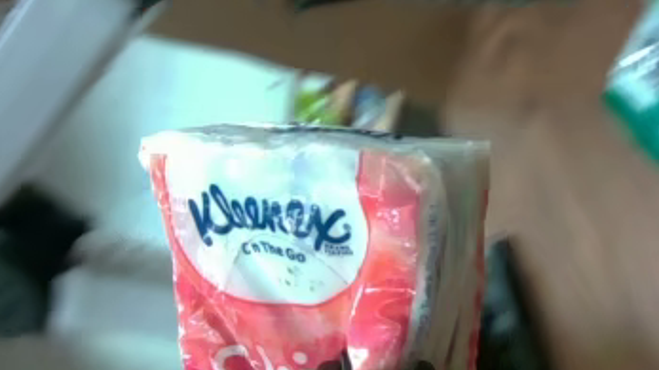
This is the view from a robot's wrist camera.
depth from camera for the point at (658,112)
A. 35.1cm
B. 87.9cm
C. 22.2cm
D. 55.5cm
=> A.
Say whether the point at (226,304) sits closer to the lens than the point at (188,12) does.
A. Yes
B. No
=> A.
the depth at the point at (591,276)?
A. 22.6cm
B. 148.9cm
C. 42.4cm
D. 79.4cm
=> C.
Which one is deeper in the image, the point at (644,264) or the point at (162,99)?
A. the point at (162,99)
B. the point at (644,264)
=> A.
